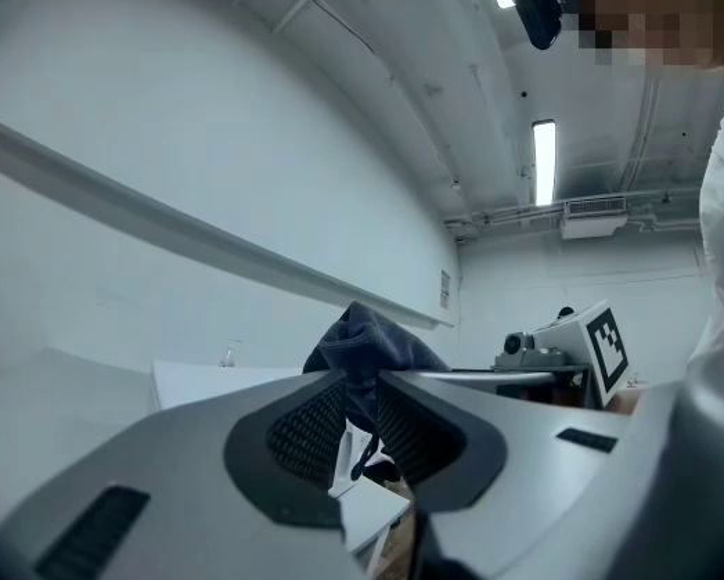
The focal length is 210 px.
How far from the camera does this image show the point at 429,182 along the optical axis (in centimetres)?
248.7

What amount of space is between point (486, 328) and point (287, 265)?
3.23m

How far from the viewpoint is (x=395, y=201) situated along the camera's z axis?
203.9 cm

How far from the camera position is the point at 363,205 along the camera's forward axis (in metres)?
1.64

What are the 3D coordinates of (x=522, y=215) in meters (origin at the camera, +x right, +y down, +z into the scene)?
(2.569, -1.151, 2.720)

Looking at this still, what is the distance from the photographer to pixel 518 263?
306.6 cm

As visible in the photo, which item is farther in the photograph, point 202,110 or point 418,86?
point 418,86

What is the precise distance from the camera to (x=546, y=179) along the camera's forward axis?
1620 mm

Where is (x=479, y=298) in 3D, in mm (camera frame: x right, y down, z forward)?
(2029, 166, 3340)

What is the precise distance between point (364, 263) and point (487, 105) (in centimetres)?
206.6

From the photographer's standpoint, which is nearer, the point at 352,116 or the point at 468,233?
the point at 352,116

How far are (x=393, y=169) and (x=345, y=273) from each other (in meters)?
1.42

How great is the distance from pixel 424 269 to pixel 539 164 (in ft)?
5.63

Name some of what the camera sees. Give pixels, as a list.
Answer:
- cloth (364, 338)

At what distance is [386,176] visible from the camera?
1940 mm

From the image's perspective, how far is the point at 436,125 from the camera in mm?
1812

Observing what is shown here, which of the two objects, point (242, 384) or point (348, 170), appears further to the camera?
point (348, 170)

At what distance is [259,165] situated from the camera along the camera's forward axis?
37.89 inches
